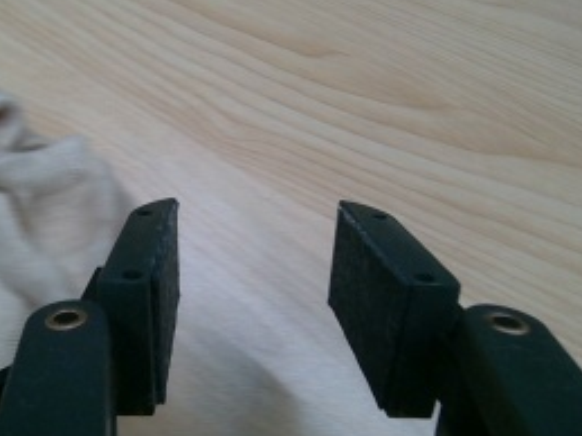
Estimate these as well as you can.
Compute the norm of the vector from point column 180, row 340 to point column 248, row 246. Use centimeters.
They're about 3.6 cm apart.
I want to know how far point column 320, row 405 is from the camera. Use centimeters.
12.4 cm or so.
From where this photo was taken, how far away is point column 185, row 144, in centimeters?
I'd estimate 16.8 cm.
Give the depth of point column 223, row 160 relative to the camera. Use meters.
I'd say 0.167 m.
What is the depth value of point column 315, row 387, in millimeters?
Looks like 127 mm.
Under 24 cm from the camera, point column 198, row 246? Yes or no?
yes
